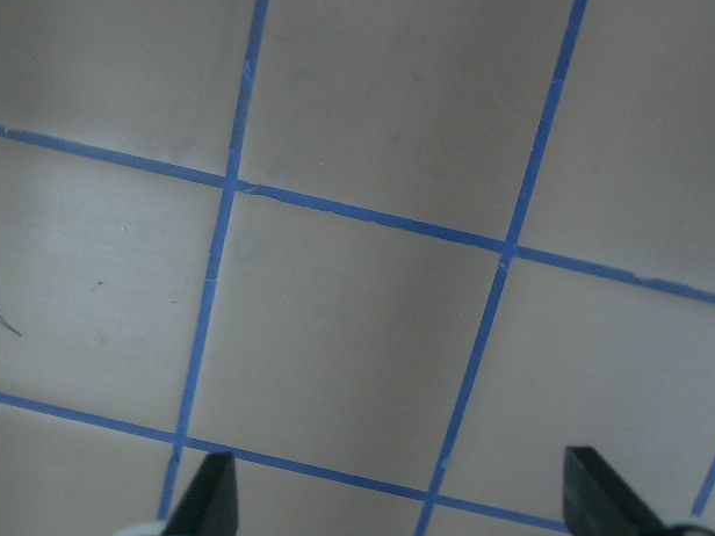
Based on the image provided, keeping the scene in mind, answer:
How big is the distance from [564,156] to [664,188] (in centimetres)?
8.6

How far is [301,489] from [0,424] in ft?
0.935

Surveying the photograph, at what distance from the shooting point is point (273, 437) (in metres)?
0.491

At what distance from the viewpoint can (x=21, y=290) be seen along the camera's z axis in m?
0.470

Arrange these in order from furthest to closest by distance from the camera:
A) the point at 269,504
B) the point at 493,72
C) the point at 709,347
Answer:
the point at 269,504, the point at 709,347, the point at 493,72

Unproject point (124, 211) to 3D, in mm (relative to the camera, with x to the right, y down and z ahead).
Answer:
(-195, -47, 453)

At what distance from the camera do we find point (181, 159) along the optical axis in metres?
0.442

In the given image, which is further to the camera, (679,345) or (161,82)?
(679,345)

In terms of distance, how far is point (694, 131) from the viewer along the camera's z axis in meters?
0.426

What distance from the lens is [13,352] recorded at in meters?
0.482

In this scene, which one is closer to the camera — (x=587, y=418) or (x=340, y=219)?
(x=340, y=219)

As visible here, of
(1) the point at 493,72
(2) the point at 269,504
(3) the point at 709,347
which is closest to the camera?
(1) the point at 493,72

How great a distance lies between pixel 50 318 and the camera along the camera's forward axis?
0.474 metres

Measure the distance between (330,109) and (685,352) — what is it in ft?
1.194

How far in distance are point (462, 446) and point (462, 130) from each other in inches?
10.88

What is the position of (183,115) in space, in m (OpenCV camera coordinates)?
(-0.140, -0.123, 0.435)

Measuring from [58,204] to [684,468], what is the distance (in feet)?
1.952

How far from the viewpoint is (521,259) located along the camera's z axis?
451 mm

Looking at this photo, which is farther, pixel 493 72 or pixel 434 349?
pixel 434 349

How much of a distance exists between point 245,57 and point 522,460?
41.9cm

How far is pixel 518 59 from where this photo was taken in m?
0.419

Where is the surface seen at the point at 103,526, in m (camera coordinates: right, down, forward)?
(-0.243, 0.248, 0.516)

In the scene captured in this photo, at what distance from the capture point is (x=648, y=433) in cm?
47.9
